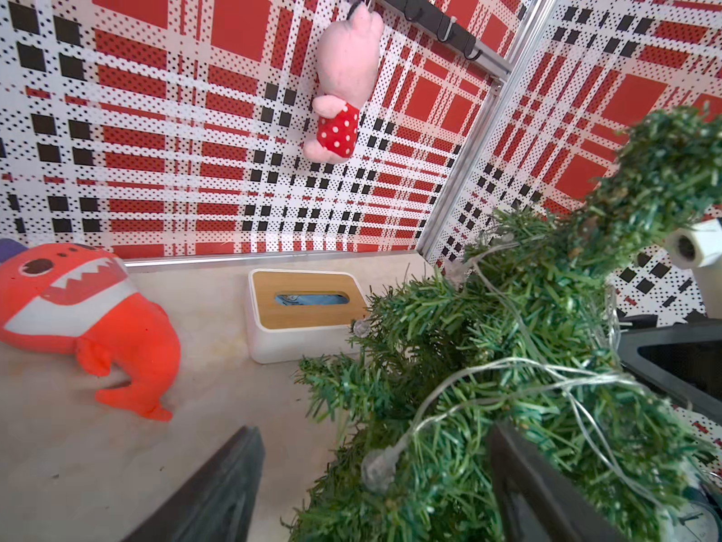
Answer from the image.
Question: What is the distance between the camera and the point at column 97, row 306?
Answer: Roughly 319 millimeters

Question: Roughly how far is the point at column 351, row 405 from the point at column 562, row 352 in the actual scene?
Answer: Roughly 113 millimeters

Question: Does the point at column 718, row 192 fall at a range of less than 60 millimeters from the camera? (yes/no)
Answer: No

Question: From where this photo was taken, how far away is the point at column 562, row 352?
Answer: Roughly 147 millimeters

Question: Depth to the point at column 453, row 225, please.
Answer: Roughly 846 millimeters

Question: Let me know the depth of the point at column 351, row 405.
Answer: Roughly 172 millimeters

